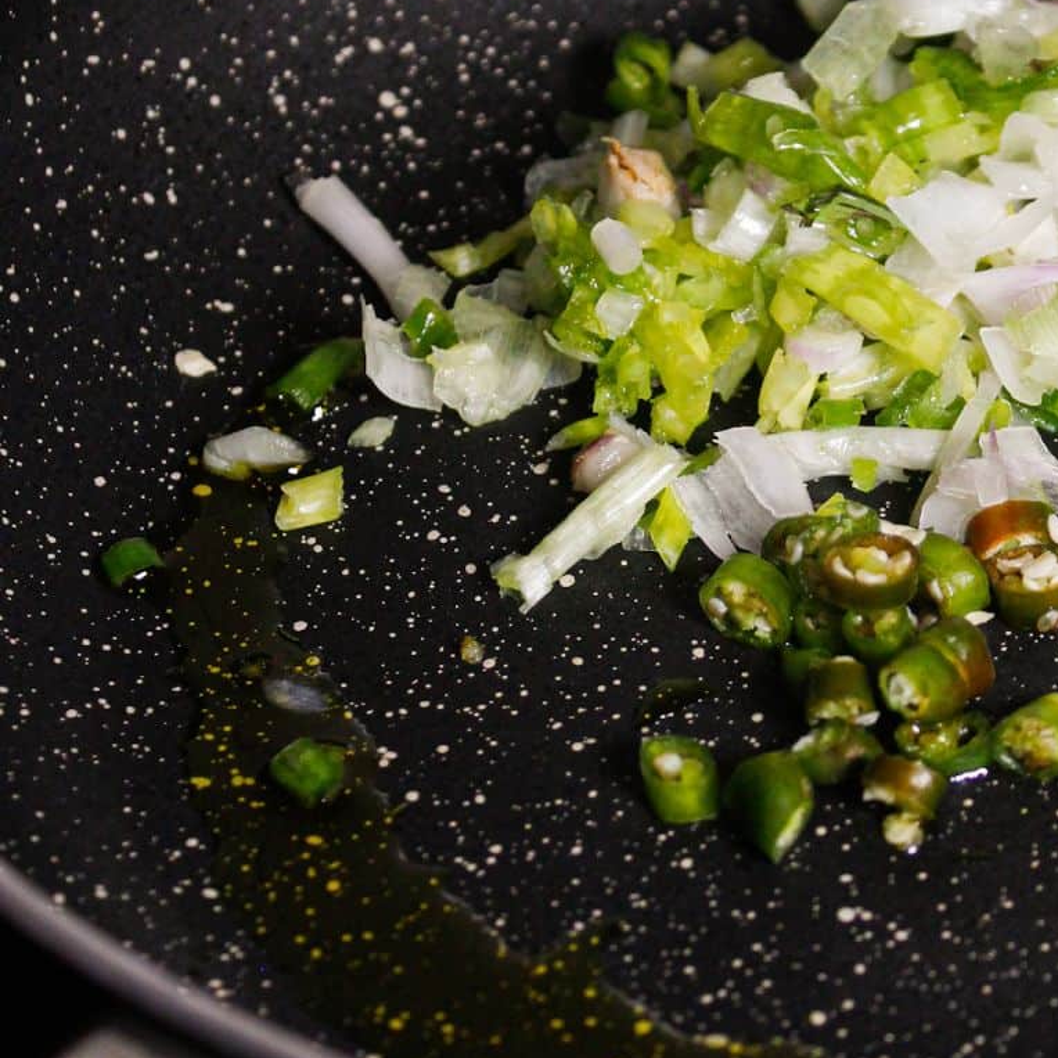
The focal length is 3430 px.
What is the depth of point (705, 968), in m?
0.339
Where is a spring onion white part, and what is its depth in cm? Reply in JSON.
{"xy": [590, 526], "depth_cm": 37.4}
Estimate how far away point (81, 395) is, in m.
0.389
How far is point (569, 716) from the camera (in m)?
0.361
